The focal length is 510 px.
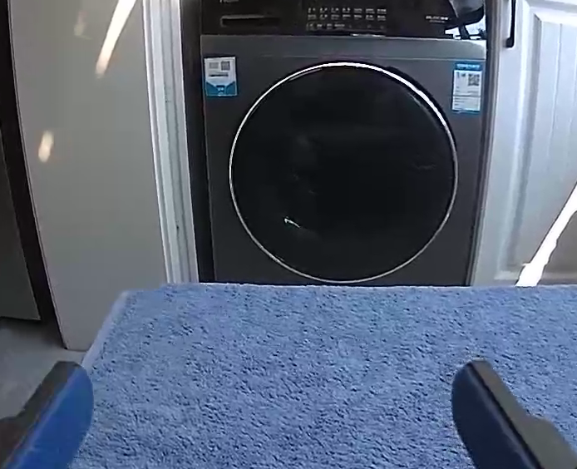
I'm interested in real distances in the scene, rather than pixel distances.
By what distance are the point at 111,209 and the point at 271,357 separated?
2.340ft

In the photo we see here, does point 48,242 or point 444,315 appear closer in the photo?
point 444,315

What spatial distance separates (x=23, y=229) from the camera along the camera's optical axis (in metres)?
1.160

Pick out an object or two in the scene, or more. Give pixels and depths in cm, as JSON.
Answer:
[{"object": "blue towel", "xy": [364, 455], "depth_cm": 35.5}, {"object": "dark washing machine", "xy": [343, 139], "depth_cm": 102.0}]

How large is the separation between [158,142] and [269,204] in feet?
0.883

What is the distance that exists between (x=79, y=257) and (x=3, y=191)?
263mm

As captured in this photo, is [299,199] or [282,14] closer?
[282,14]

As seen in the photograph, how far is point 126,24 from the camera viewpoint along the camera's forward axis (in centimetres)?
89.4

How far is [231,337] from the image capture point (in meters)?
0.496

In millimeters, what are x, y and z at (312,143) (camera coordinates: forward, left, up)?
(1029, -49, 185)

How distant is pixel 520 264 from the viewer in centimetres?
117.2

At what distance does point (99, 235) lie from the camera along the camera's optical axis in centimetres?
108.5

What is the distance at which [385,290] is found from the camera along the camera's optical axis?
1.879 feet

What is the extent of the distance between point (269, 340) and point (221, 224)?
2.164ft

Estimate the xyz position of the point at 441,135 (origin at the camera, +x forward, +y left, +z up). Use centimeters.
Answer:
(100.1, -31.3, 20.2)

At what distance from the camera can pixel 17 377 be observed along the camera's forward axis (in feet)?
3.701

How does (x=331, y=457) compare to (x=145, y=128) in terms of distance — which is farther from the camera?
(x=145, y=128)

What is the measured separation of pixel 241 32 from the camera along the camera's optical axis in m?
0.965
